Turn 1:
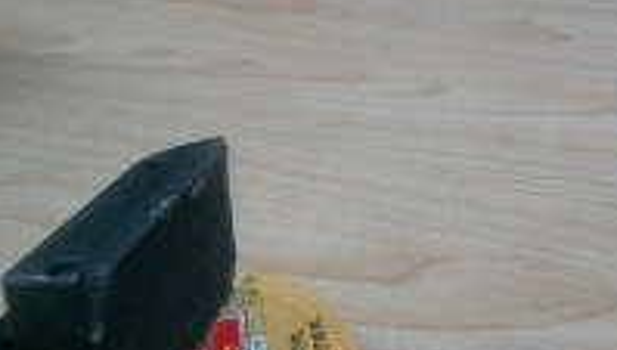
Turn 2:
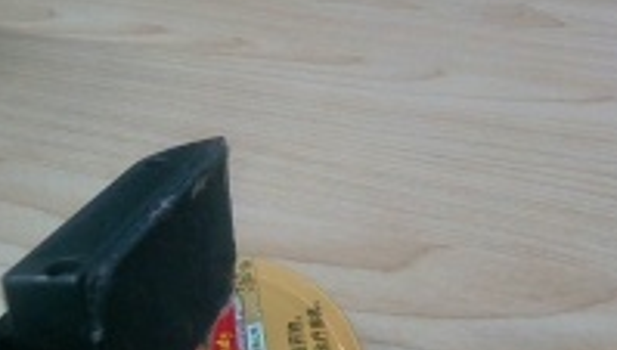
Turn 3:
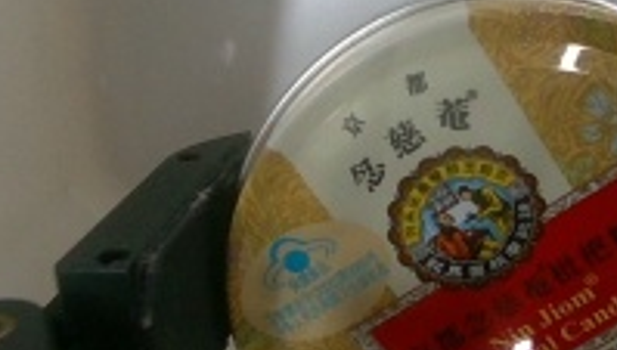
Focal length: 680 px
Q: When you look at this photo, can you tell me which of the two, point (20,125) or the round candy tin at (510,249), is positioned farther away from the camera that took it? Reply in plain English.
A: Point (20,125), I'd say.
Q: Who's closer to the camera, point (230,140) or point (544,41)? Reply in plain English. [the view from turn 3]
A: The nearer one is point (544,41).
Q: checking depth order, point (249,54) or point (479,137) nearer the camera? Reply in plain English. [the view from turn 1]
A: Point (479,137) sits closer.
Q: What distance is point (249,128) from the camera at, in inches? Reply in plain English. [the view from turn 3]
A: Estimated at 5.0 inches.
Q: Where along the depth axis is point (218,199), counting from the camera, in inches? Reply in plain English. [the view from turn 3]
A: Estimated at 3.4 inches.
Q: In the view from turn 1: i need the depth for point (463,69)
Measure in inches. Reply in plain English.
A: Roughly 10.9 inches.
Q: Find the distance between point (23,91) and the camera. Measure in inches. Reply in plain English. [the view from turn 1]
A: 10.9 inches or so.
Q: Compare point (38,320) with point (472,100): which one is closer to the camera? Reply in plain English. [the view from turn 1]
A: Point (38,320).
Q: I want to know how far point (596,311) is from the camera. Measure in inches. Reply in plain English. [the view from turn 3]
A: It's roughly 2.9 inches from the lens.
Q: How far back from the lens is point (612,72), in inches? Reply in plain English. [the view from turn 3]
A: 2.6 inches or so.
